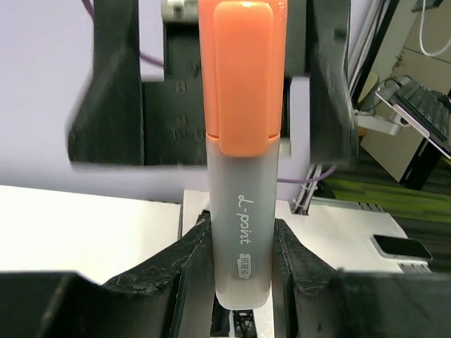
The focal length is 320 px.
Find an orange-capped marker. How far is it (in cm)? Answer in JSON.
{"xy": [242, 25], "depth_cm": 7.7}
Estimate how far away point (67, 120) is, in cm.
64.3
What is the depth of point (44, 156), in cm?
67.5
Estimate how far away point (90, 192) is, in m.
0.738
